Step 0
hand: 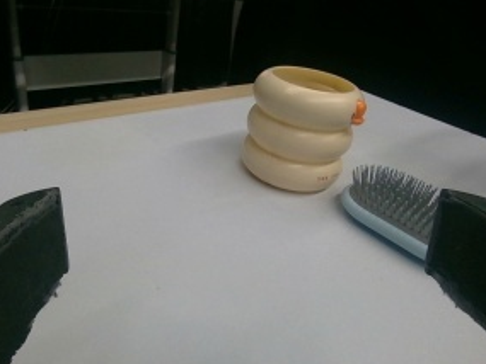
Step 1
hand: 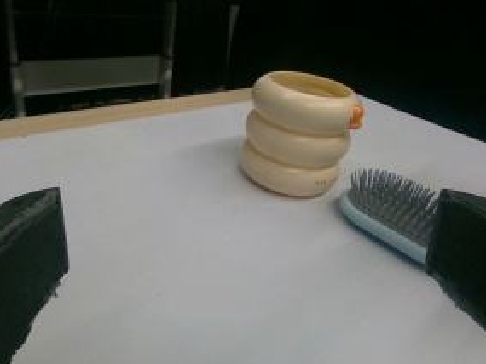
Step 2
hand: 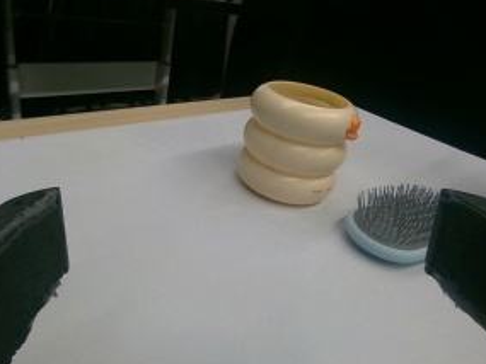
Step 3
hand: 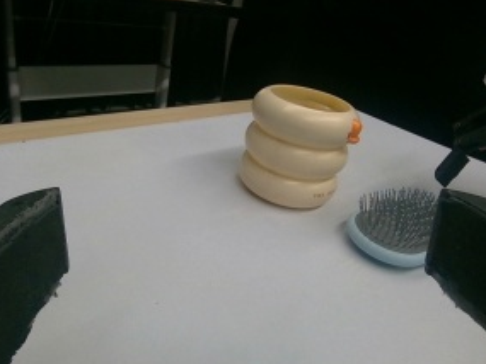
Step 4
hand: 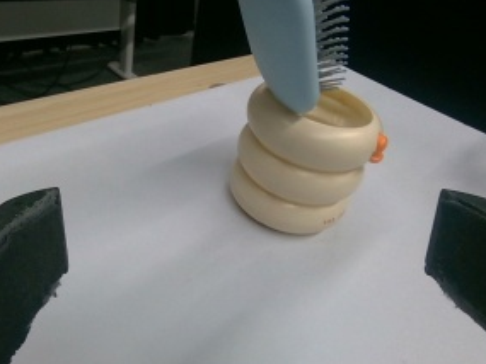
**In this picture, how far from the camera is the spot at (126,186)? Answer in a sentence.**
The spot at (126,186) appears at a camera distance of 1.0 feet.

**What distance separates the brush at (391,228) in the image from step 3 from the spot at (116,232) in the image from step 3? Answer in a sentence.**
The actual distance between the brush at (391,228) in the image from step 3 and the spot at (116,232) in the image from step 3 is close to 0.8 feet.

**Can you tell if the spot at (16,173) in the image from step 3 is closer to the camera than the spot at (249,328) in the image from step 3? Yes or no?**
no

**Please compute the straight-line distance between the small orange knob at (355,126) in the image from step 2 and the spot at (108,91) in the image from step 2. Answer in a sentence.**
Taking depth into account, the small orange knob at (355,126) in the image from step 2 and the spot at (108,91) in the image from step 2 are 5.5 feet apart.

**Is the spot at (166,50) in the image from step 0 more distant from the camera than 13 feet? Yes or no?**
no

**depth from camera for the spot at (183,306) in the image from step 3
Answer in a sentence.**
Relative to the camera, the spot at (183,306) in the image from step 3 sits at a depth of 0.8 feet.

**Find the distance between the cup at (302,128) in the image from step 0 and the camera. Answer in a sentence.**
From where the picture was taken, the cup at (302,128) in the image from step 0 is about 1.1 feet away.

